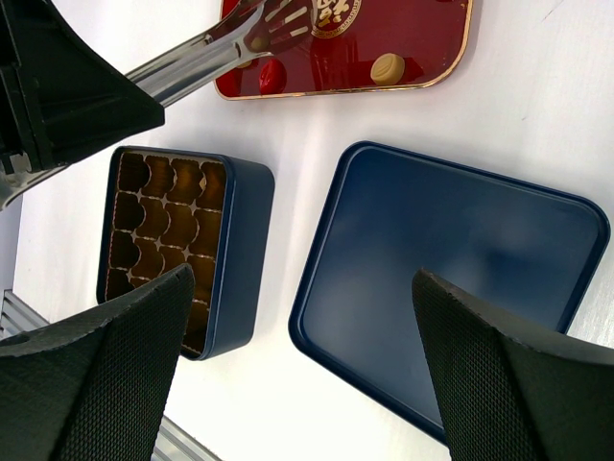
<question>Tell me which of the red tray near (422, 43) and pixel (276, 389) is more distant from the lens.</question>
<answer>pixel (276, 389)</answer>
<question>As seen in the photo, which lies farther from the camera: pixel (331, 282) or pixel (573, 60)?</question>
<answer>pixel (331, 282)</answer>
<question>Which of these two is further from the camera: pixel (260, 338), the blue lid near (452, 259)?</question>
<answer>pixel (260, 338)</answer>
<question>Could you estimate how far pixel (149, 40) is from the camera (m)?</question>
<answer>0.467</answer>
